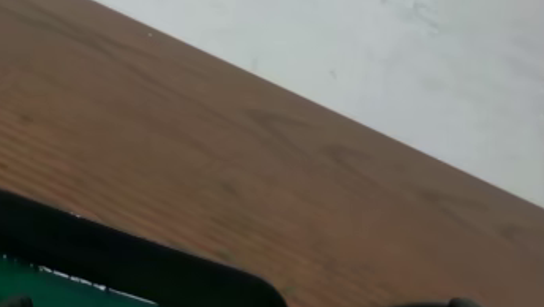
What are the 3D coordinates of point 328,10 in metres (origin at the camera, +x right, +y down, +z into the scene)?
(0.062, -0.161, 0.579)

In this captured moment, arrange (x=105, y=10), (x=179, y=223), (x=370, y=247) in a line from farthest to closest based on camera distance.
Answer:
(x=105, y=10), (x=370, y=247), (x=179, y=223)

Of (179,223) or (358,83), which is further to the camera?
(358,83)

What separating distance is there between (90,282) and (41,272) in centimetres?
2.7

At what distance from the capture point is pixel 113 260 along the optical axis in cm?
27.8

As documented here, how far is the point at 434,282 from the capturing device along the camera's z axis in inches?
16.84

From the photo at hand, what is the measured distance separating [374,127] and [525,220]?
199mm

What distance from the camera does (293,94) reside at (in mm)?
616

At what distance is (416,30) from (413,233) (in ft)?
0.775

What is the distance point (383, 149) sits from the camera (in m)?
0.595

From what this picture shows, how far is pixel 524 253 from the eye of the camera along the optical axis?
0.534m

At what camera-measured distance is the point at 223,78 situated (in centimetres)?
57.5

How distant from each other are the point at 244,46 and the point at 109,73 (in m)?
0.185

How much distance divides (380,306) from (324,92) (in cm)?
31.2

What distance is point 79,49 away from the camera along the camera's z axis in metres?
0.497

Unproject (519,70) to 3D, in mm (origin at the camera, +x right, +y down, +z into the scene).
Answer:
(277, -94, 591)

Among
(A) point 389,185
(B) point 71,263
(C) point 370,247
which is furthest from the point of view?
(A) point 389,185

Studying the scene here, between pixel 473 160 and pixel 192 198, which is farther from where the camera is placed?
pixel 473 160

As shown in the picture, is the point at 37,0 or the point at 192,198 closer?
the point at 192,198

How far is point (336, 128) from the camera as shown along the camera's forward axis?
58.6 centimetres

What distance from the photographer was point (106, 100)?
44.4 centimetres

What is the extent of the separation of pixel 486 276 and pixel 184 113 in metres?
0.310

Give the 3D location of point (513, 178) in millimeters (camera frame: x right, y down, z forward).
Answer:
(299, 30, 658)
